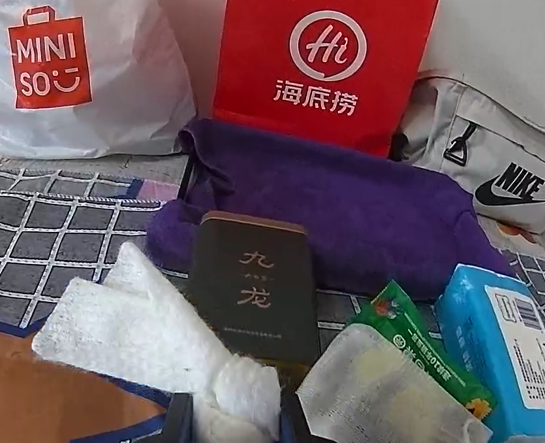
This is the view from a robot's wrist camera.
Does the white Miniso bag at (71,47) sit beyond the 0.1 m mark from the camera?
Yes.
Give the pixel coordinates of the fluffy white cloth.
(143,328)
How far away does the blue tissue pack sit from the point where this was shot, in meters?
0.25
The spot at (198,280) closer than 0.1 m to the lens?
No.
